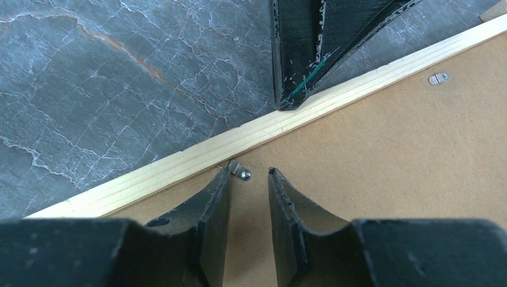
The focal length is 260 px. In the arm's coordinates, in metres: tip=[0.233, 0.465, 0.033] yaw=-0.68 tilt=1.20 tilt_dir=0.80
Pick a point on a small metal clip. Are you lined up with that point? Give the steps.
Small metal clip: at (442, 77)
Where the gripper would land if it went straight down: (246, 176)
Offset right in the image ≈ 0.167 m
Offset up in the image ≈ 0.090 m
Image right, in the arm's axes = (cos(yaw), sin(yaw)) = (cos(-0.68), sin(-0.68)) = (0.778, -0.629)
Image up, in the arm's axes = (-sin(yaw), cos(yaw)) = (0.629, 0.778)
Move = offset right * image right + offset up * image up = 0.167 * (0.778, -0.629) + 0.090 * (0.629, 0.778) = (0.187, -0.035) m
Goal = tip + move = (0.233, 0.465) + (0.187, -0.035) = (0.420, 0.430) m
Distance to move = sqrt(0.187^2 + (-0.035)^2) = 0.190 m
Lined up (within 0.02 m)? 0.190 >= 0.02, so no
